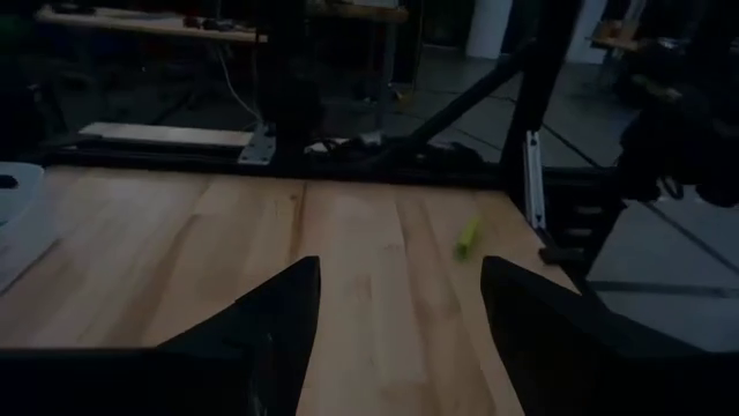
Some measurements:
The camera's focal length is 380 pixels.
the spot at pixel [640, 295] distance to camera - 180 centimeters.
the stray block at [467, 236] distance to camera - 46 centimeters.
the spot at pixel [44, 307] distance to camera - 34 centimeters.
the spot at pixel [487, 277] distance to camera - 11 centimeters.
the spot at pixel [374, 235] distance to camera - 49 centimeters.
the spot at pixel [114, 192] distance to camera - 52 centimeters.
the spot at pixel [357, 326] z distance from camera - 36 centimeters.
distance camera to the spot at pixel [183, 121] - 300 centimeters.
